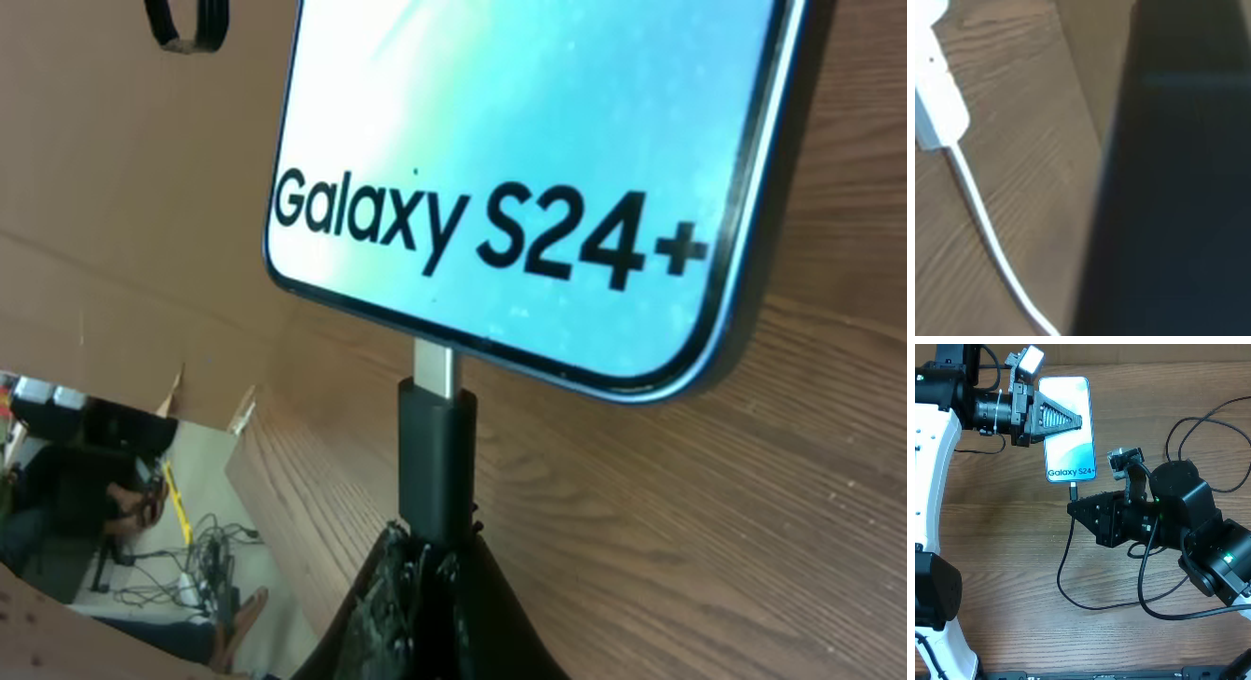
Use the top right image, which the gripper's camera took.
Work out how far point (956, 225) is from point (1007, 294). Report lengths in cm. I'd say 10.4 cm.
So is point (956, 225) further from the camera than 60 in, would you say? no
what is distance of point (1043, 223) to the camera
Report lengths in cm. I'd estimate 80.0 cm.
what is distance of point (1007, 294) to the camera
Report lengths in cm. Estimated at 70.1 cm.
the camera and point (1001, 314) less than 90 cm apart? yes
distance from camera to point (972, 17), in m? It's 0.744 m away.
